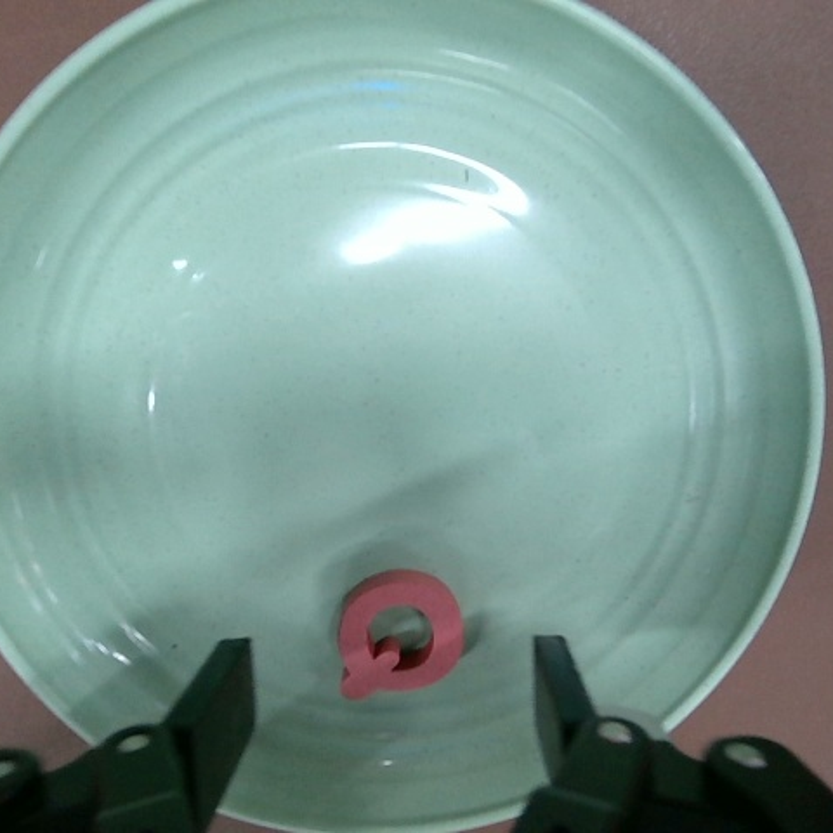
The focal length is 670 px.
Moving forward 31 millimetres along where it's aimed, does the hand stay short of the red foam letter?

No

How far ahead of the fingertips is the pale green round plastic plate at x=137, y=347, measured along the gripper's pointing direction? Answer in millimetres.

Roughly 8 millimetres.

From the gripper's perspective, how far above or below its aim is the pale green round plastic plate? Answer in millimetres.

Jog 77 millimetres up.

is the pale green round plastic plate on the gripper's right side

No

